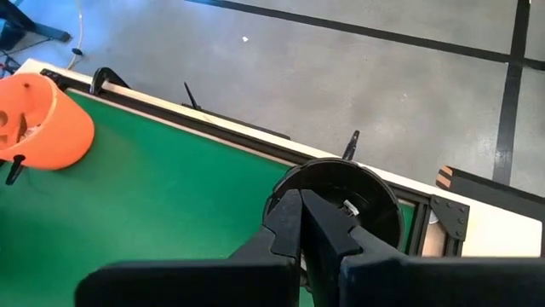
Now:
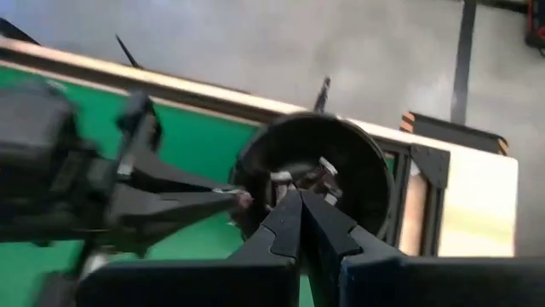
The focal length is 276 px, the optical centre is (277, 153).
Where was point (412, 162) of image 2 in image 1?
[431, 212]
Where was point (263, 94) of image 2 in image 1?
[302, 139]
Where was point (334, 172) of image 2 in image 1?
[356, 213]
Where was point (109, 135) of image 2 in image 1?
[171, 163]
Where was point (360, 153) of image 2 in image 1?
[378, 197]
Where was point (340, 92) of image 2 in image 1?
[376, 143]
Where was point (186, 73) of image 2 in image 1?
[235, 116]
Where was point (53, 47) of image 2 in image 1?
[129, 87]
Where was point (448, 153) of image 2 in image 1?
[467, 207]
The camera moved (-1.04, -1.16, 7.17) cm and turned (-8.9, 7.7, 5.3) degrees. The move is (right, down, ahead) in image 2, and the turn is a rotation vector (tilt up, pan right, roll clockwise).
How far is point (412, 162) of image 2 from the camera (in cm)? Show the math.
Match in image 1: (431, 212)
Lens distortion: small
Without the rotation = (431, 212) rotated by (8.9, -7.7, -5.3) degrees = (386, 154)
Disparity in x = 386 - 412 = -26 px
Pixels from centre = 386 - 277 = 109 px
Depth = (focal length * move right - pixels from centre * move ahead) / disparity = (276 * (-1.04) - 109 * 7.17) / (-26) = (-287.04 - 781.53) / (-26) = -1068.57 / (-26) = 41.1 cm
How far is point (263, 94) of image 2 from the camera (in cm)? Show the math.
Match in image 1: (302, 139)
Lens distortion: small
Without the rotation = (302, 139) rotated by (8.9, -7.7, -5.3) degrees = (262, 95)
Disparity in x = 262 - 263 = -1 px, too small to triangulate
Depth by eye ~ 141.5 cm
